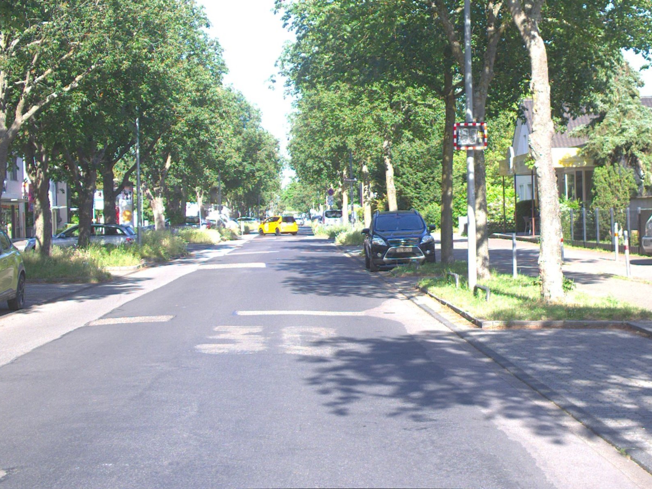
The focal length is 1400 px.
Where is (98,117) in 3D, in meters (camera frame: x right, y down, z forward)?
(-7.21, -4.00, 44.43)

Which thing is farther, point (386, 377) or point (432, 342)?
point (432, 342)

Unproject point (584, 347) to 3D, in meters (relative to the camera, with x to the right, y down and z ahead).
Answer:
(2.92, 1.16, 15.72)

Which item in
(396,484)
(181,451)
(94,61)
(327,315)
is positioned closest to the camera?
(396,484)

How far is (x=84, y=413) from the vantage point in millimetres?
10821

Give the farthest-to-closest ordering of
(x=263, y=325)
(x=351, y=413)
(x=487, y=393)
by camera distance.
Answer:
(x=263, y=325), (x=487, y=393), (x=351, y=413)

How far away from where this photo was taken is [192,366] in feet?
45.8

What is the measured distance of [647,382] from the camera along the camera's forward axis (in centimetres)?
1250

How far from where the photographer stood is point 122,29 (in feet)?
119

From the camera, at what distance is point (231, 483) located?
26.1ft

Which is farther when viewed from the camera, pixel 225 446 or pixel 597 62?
pixel 597 62

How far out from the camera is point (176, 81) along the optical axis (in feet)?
149

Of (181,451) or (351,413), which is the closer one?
(181,451)

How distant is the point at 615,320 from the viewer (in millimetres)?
18123

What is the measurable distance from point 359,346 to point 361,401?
4.80 meters

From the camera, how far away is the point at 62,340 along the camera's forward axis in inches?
714

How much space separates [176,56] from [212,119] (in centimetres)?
2201

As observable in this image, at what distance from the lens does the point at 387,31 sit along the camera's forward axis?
28.2 m

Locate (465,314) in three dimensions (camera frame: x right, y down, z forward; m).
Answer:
(2.12, 1.06, 21.14)

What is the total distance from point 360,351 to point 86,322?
6394 mm

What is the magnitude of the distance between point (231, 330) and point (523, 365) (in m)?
5.34

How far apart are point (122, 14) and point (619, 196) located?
20159mm

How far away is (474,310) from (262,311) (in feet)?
12.1
